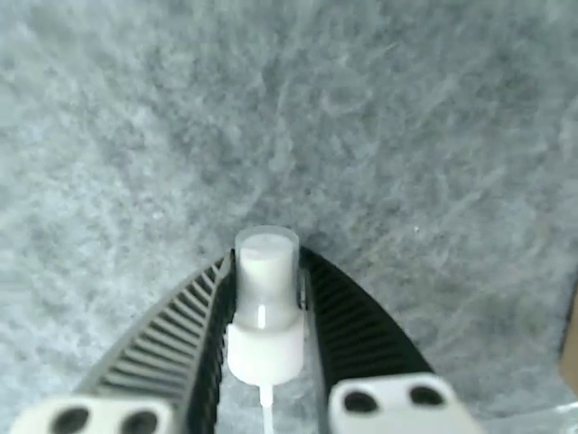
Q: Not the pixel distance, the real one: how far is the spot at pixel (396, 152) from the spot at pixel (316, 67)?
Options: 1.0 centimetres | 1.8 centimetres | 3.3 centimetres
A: 3.3 centimetres
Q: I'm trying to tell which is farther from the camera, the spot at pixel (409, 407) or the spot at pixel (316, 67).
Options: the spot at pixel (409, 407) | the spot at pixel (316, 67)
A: the spot at pixel (316, 67)
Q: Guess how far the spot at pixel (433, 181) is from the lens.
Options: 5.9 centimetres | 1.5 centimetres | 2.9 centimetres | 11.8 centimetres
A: 11.8 centimetres
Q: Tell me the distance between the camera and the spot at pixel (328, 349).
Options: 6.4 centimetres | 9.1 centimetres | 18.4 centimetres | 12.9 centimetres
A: 9.1 centimetres
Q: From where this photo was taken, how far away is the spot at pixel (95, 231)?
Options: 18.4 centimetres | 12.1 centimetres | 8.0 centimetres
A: 12.1 centimetres
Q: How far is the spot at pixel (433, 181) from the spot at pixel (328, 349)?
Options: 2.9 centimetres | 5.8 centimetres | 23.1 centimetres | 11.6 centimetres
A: 5.8 centimetres
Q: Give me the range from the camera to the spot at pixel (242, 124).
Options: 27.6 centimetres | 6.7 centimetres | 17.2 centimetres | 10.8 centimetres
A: 10.8 centimetres
